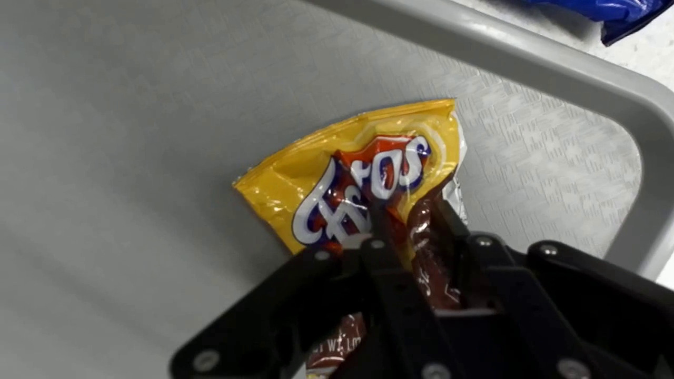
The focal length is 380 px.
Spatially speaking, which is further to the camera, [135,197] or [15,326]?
[15,326]

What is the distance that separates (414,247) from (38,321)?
0.765ft

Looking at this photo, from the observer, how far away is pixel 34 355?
240 mm

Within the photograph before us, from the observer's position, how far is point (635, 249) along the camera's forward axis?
20.6 centimetres

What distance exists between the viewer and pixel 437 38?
186 millimetres

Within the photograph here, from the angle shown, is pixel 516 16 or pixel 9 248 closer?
pixel 516 16

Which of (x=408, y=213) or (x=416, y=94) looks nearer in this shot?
(x=408, y=213)

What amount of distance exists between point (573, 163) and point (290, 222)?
0.501 ft

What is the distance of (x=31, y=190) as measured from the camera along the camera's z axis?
0.216 m

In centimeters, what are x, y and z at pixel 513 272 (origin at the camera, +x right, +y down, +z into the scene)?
(4.5, 2.3, 10.1)

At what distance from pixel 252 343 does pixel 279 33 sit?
0.514ft

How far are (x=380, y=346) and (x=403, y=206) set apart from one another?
9.8 centimetres

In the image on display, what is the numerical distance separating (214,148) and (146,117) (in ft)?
0.128

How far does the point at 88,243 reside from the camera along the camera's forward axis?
0.731 ft

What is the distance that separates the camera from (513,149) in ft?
0.670

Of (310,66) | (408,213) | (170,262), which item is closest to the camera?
(408,213)

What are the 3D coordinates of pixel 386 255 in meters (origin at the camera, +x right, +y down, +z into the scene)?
(0.014, 0.021, 0.118)

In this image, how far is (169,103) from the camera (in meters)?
0.204

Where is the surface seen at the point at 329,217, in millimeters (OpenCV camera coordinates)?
(-5, 16, 183)

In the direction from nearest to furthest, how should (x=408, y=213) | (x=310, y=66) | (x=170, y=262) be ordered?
1. (x=408, y=213)
2. (x=310, y=66)
3. (x=170, y=262)

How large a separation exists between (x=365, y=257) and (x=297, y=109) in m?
0.109

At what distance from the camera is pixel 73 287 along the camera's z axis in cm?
22.9

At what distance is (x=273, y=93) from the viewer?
20.1cm
